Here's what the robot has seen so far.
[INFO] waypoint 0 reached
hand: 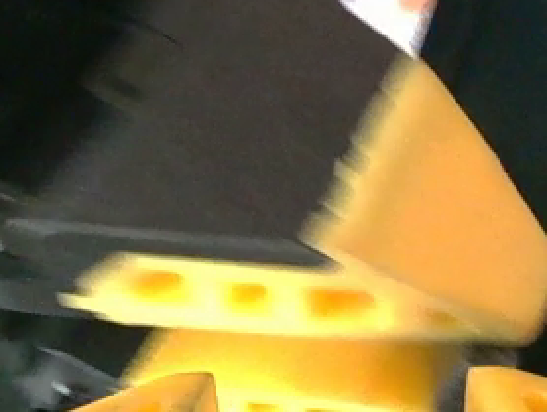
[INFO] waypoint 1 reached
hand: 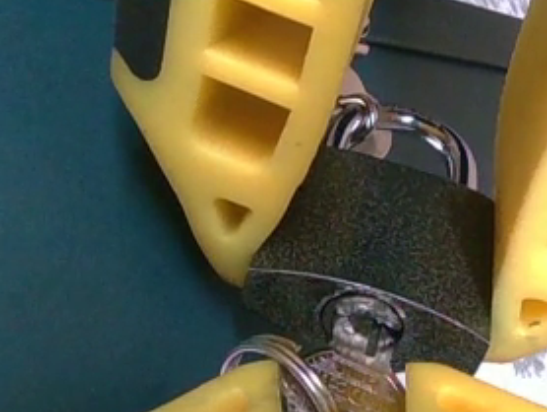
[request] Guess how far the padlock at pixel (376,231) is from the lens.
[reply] 3.9 in
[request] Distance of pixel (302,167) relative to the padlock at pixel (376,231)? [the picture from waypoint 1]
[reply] 0.7 in
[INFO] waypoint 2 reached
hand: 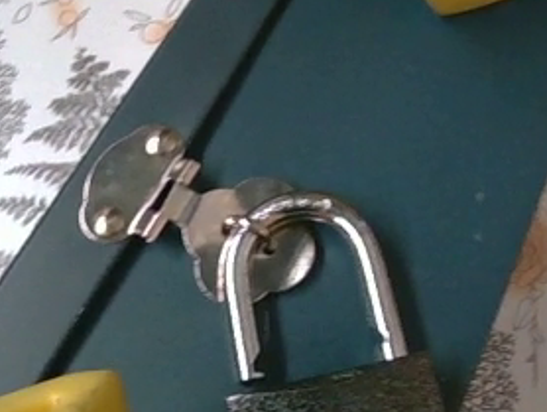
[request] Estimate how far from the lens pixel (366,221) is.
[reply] 5.2 in
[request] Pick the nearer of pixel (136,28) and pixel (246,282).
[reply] Pixel (246,282)
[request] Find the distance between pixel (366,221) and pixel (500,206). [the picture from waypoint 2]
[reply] 1.0 in
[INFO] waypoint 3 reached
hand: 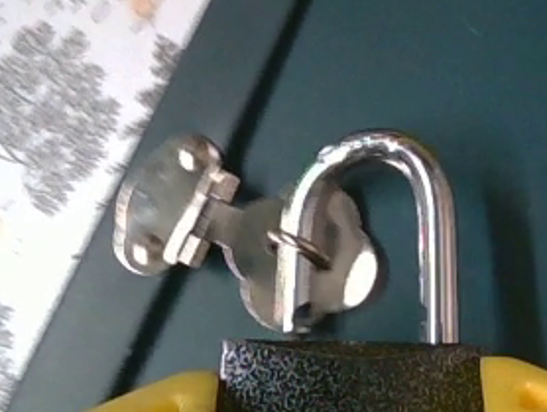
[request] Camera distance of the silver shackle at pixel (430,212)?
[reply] 4.0 in
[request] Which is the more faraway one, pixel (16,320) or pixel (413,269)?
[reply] Pixel (16,320)
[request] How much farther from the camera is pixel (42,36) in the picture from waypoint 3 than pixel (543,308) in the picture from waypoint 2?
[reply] 1.6 in
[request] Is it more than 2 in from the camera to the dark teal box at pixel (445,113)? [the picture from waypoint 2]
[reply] Yes
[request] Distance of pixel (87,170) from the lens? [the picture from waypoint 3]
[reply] 10.8 in
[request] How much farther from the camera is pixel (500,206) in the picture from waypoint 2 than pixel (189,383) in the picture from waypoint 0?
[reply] 1.8 in
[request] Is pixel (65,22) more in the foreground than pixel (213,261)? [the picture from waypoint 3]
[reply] No
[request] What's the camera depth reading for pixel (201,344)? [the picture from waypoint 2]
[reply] 5.0 in
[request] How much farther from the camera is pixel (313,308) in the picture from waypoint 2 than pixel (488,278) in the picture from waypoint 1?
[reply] 1.2 in
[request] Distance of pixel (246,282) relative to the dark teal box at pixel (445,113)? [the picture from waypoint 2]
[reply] 1.9 in
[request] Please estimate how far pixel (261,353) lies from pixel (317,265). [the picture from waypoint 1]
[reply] 0.5 in
